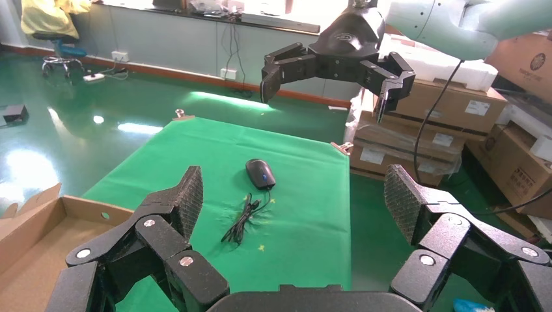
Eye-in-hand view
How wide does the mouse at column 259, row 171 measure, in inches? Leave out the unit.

2.3

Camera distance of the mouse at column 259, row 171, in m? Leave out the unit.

0.713

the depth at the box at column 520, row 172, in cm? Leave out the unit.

160.8

